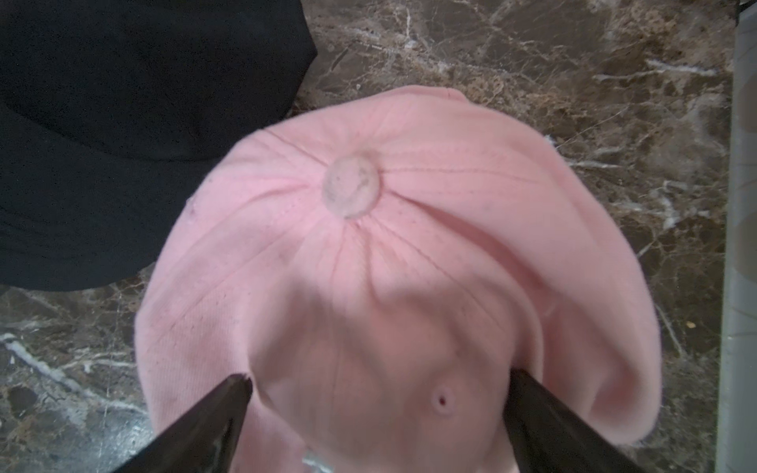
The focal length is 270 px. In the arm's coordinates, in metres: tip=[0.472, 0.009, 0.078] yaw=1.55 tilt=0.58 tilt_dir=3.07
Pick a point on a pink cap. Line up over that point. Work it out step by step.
Pink cap: pixel (392, 253)
Spot straight below the gripper: (375, 340)
Offset right in the picture ≈ 0.004 m
Offset up in the picture ≈ 0.043 m
Picture right, in the arm's axes = (cos(yaw), sin(yaw)) = (cos(1.55), sin(1.55)) = (0.021, 1.000)
Picture up, in the arm's axes = (-sin(yaw), cos(yaw)) = (-1.000, 0.021)
Move = offset right × picture right + offset up × picture up = 0.004 × (0.021, 1.000) + 0.043 × (-1.000, 0.021) = (-0.043, 0.005) m
New position = tip + move = (0.472, 0.009) + (-0.043, 0.005) = (0.429, 0.014) m
Length of the move = √((-0.043)² + 0.005²) = 0.043 m
Lined up already (within 0.02 m)? 0.043 ≥ 0.02, so no
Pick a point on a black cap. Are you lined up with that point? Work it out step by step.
Black cap: pixel (138, 84)
Spot straight below the gripper: (375, 340)
Offset right in the picture ≈ -0.145 m
Offset up in the picture ≈ 0.142 m
Picture right, in the arm's axes = (cos(yaw), sin(yaw)) = (cos(1.55), sin(1.55)) = (0.021, 1.000)
Picture up, in the arm's axes = (-sin(yaw), cos(yaw)) = (-1.000, 0.021)
Move = offset right × picture right + offset up × picture up = -0.145 × (0.021, 1.000) + 0.142 × (-1.000, 0.021) = (-0.145, -0.142) m
New position = tip + move = (0.472, 0.009) + (-0.145, -0.142) = (0.327, -0.133) m
Length of the move = √((-0.145)² + (-0.142)²) = 0.203 m
Lined up (within 0.02 m)? 0.203 ≥ 0.02, so no
